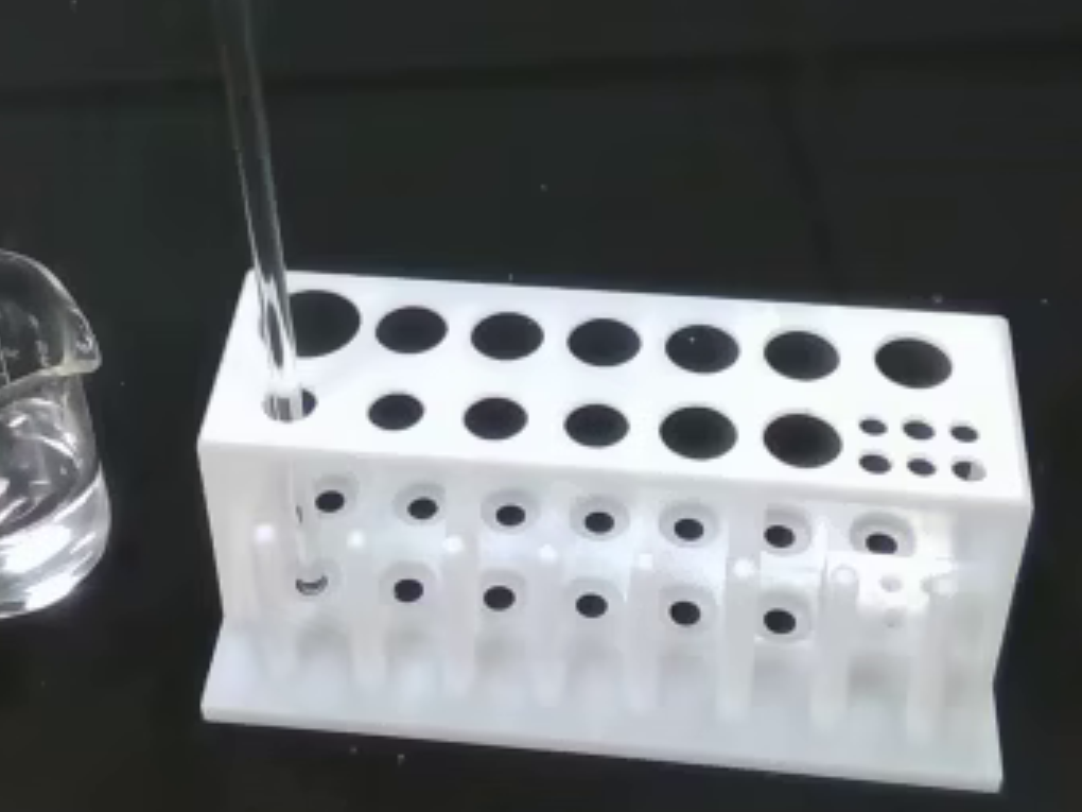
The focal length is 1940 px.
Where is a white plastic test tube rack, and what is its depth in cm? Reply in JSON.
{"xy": [618, 539], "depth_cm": 54.2}
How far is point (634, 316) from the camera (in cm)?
57.5
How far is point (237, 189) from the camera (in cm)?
75.5
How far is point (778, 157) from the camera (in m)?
0.76
